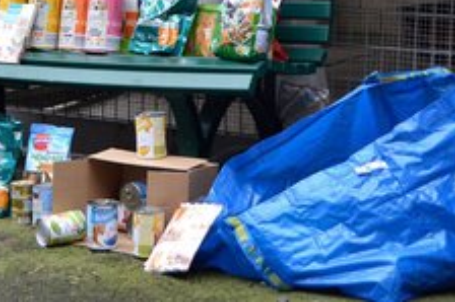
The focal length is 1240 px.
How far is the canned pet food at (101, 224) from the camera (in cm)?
424.6
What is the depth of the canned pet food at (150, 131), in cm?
445.3
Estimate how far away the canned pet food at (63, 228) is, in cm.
430.5
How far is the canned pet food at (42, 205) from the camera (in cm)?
452.7
